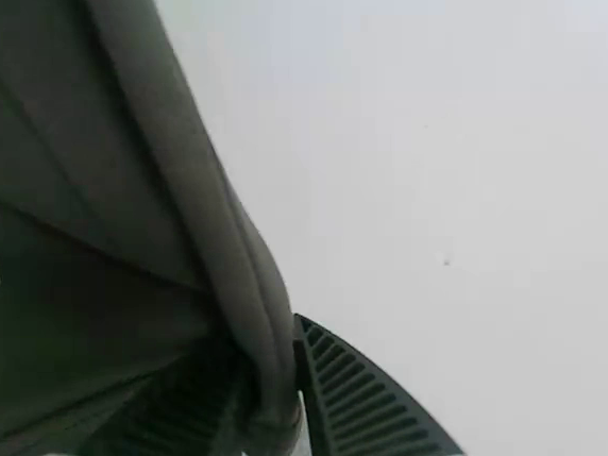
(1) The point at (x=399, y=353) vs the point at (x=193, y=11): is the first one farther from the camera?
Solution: Yes
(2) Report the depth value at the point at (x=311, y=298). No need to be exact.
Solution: Approximately 312 mm
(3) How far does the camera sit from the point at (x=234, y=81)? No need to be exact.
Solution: Approximately 275 mm
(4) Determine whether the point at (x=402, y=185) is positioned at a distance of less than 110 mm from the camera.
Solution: No
